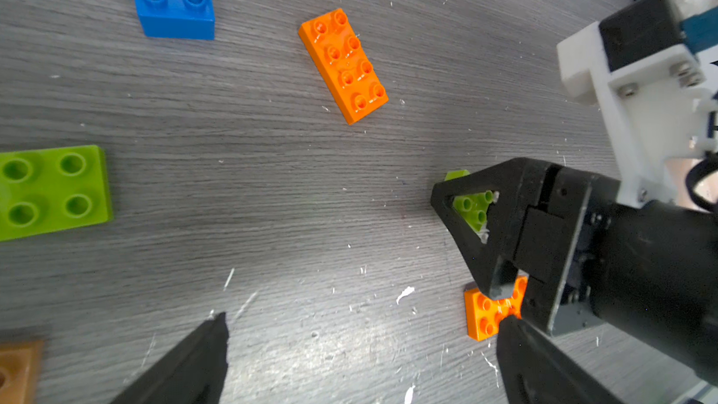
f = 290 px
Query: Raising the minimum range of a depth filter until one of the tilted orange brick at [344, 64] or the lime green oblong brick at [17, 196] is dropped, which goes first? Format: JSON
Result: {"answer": "the lime green oblong brick"}
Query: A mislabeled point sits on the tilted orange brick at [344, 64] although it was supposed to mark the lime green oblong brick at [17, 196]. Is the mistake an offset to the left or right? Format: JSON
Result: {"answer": "right"}
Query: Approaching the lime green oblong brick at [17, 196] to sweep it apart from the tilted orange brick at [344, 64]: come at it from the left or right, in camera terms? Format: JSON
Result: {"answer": "right"}
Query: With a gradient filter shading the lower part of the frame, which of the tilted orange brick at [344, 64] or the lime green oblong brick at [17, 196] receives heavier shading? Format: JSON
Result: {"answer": "the lime green oblong brick"}
